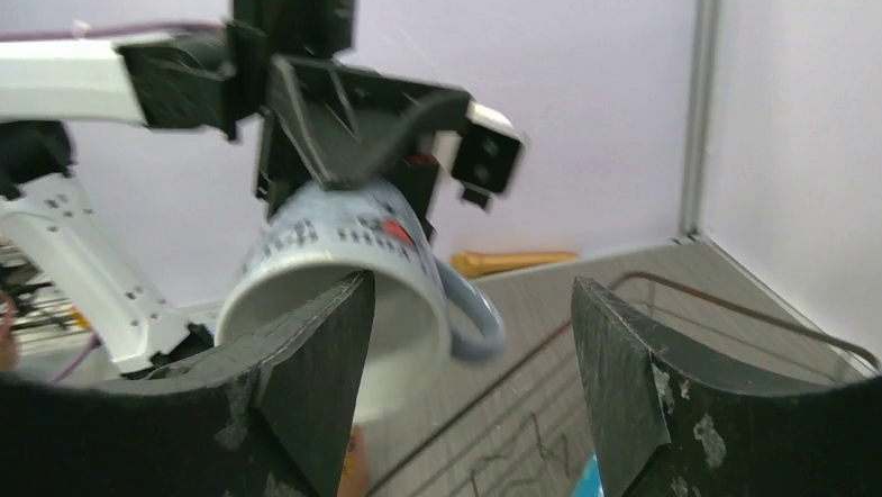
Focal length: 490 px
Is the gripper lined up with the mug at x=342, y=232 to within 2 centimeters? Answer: No
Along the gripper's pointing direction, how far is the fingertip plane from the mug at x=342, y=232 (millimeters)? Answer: 6
